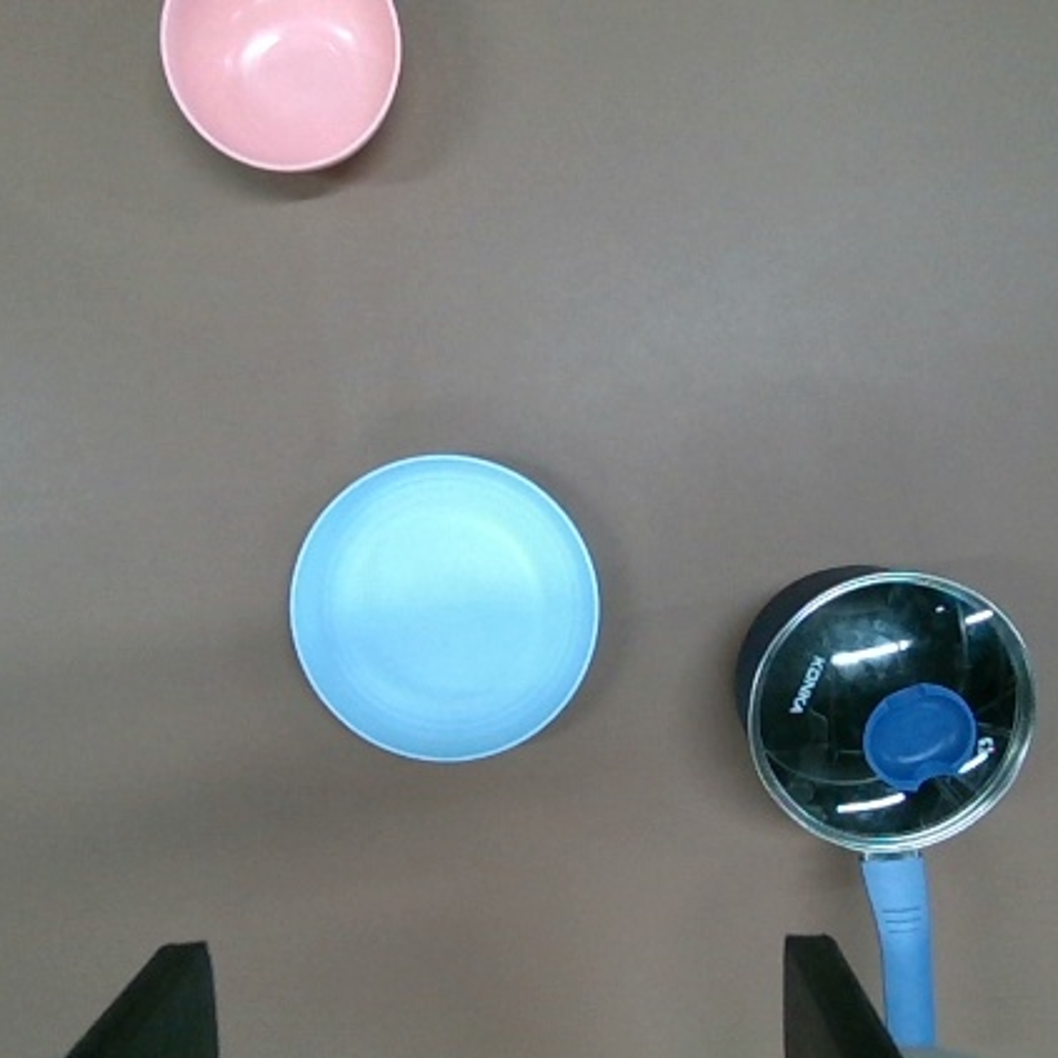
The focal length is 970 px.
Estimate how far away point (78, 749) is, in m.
0.669
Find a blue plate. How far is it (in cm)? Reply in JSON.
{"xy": [446, 609], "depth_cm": 65.0}
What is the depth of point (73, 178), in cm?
61.2
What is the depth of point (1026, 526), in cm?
64.3
